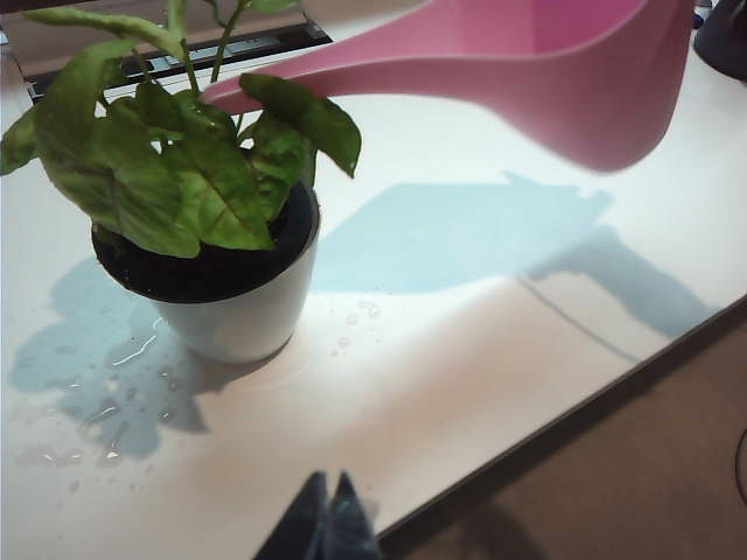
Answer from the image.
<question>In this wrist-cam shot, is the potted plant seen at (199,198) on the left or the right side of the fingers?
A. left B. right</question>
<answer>A</answer>
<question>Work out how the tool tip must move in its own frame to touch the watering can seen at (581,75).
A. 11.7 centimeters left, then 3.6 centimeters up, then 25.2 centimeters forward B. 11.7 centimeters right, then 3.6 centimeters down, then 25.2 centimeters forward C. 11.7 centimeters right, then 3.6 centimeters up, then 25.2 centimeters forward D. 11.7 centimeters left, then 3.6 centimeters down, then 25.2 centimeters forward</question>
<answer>C</answer>
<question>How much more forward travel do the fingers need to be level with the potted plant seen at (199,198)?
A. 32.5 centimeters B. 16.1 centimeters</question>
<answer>B</answer>
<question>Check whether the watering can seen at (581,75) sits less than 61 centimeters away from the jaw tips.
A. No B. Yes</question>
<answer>B</answer>
